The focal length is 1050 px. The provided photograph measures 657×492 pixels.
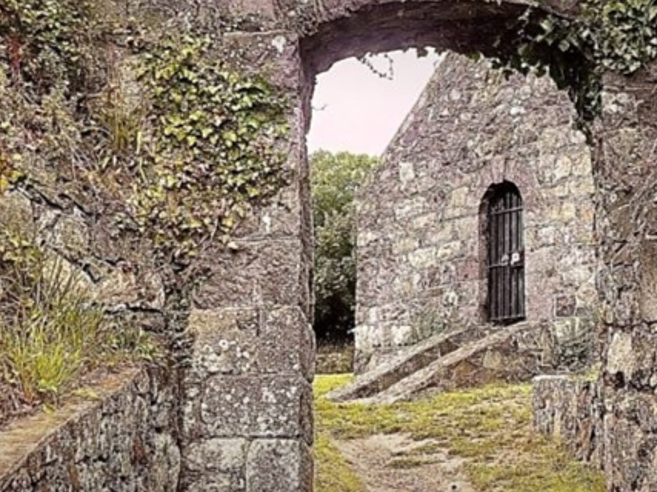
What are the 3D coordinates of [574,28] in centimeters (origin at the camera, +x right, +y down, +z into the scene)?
(121, -108, 521)

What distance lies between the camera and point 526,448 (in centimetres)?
783

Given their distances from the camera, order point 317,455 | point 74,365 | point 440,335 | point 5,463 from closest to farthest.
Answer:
1. point 5,463
2. point 74,365
3. point 317,455
4. point 440,335

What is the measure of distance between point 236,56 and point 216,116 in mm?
331

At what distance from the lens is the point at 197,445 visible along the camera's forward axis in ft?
16.1

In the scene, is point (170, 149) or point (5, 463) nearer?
point (5, 463)

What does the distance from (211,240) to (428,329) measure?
7847mm

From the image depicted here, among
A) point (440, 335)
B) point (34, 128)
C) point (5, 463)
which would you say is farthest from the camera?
point (440, 335)

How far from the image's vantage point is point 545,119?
39.2 feet

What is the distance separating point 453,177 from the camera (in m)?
12.9

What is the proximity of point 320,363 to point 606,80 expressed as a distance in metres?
11.2

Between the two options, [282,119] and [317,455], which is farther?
[317,455]

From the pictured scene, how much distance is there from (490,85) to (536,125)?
0.92 m

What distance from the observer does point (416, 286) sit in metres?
13.1

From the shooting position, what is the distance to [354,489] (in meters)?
7.02

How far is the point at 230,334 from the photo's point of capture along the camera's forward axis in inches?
198

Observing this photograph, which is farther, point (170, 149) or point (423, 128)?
point (423, 128)

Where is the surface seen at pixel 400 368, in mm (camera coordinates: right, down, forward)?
(793, 1347, 11540)

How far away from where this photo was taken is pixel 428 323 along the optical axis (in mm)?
12719

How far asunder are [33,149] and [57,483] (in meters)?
1.84

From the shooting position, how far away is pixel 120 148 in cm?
519

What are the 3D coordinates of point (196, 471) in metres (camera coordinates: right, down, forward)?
(-0.62, 1.06, 4.90)

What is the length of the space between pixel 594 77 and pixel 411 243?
8.15m
